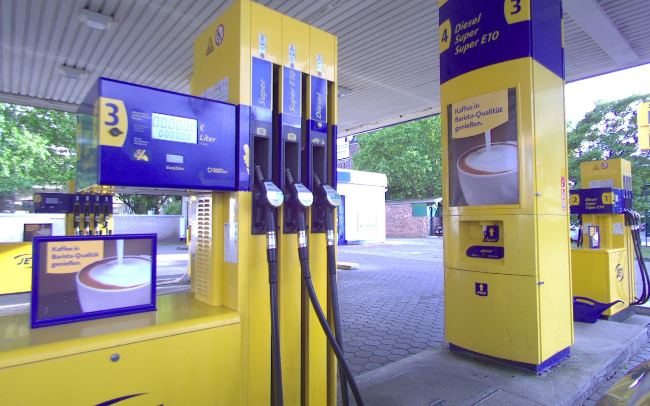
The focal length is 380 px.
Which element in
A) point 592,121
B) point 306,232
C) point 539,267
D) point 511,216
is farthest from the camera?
point 592,121

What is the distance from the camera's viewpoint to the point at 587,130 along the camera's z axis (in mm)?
23515

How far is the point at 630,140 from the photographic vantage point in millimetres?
25960

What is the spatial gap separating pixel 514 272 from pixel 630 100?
18147 mm

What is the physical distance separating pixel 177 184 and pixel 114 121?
298mm

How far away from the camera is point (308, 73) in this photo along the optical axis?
1597 millimetres

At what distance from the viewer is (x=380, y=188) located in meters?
25.7

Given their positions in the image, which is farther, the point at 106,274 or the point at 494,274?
the point at 494,274

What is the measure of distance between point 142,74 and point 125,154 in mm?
274

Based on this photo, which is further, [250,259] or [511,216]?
[250,259]

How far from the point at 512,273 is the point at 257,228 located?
43.6 feet

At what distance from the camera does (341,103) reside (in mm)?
1913

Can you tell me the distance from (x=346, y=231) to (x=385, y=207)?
382 cm

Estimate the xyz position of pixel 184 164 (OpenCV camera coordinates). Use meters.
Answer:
(-0.47, -0.12, 1.25)

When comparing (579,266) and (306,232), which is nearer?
(579,266)

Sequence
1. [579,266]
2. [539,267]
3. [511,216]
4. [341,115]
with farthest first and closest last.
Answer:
[539,267], [579,266], [511,216], [341,115]

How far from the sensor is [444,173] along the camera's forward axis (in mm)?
3889

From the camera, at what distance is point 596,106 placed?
930 inches

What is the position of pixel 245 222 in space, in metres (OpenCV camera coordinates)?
(-4.64, 1.09, 21.93)

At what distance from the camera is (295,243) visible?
34.1 ft

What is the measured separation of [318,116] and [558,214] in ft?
9.22

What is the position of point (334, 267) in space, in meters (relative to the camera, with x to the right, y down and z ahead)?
(0.26, 1.84, 11.22)

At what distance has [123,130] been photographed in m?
1.33
